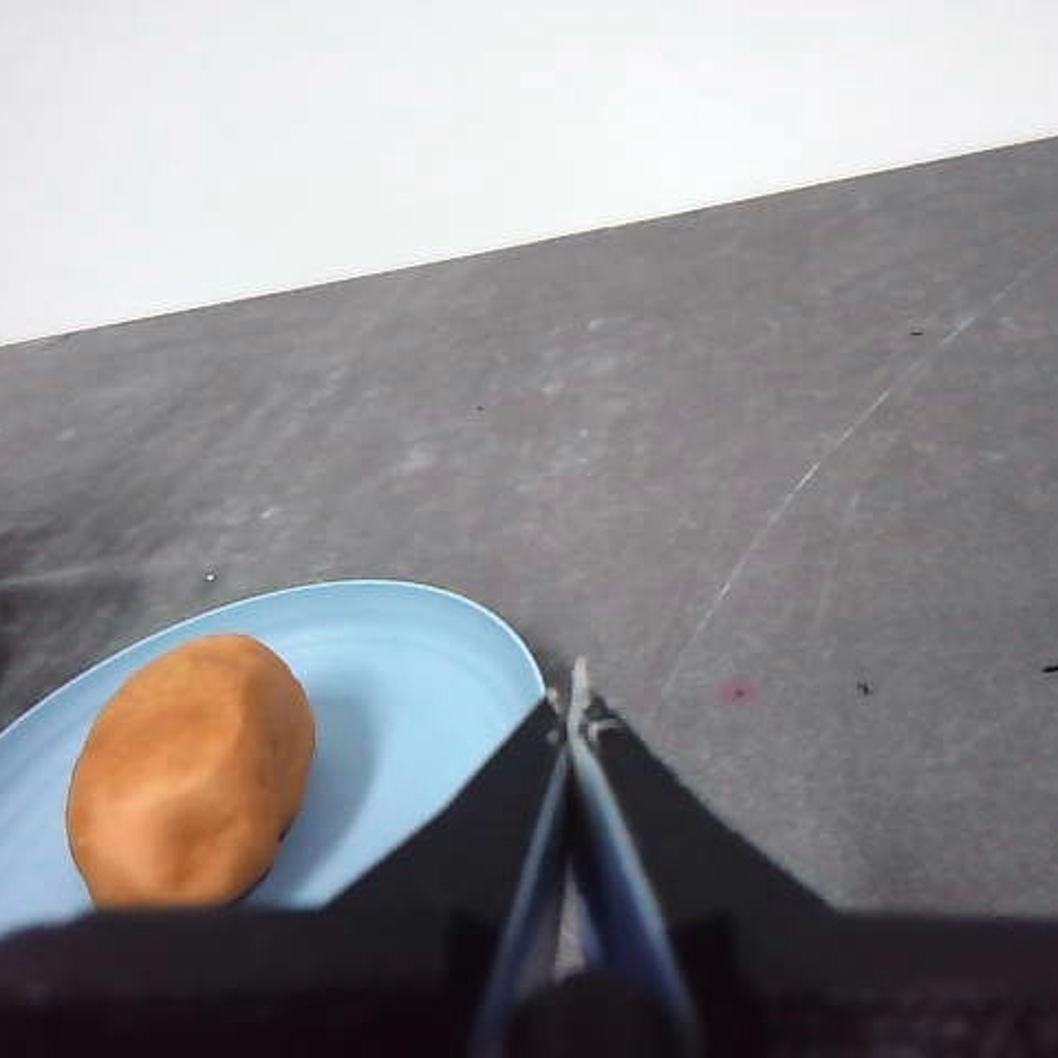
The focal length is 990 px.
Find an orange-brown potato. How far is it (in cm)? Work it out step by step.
Position in the image: (195, 759)
Edges: (76, 770), (307, 770)
Span in pixels = 307 − 76 = 231 px
Real span ≈ 6.2 cm
Distance = focal length × real span / span in pixels = 990 × 6.2 / 231 = 26.6 cm
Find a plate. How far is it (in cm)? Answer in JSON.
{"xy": [415, 673], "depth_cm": 34.4}
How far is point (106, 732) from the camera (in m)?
0.267
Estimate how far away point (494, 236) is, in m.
0.774
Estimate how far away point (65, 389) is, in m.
0.720
